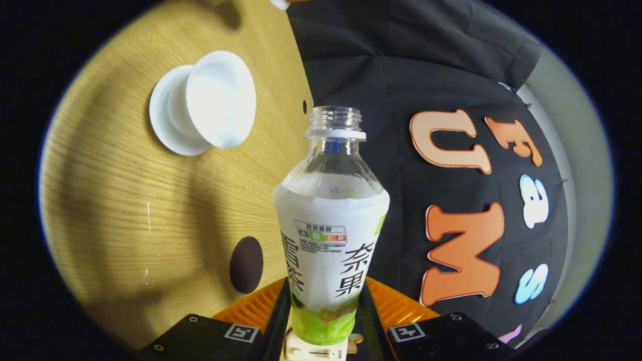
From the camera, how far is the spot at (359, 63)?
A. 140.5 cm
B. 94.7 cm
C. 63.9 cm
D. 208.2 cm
C. 63.9 cm
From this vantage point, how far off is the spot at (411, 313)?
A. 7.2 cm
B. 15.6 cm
A. 7.2 cm
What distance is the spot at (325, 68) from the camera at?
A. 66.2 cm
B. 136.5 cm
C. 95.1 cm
A. 66.2 cm
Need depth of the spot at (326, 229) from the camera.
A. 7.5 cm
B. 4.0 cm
A. 7.5 cm
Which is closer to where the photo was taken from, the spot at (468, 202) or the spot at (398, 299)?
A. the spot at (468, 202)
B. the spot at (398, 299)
B. the spot at (398, 299)
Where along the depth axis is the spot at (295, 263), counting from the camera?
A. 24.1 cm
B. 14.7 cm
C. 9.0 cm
C. 9.0 cm
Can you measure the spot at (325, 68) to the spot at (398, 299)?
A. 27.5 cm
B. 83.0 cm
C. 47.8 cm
B. 83.0 cm
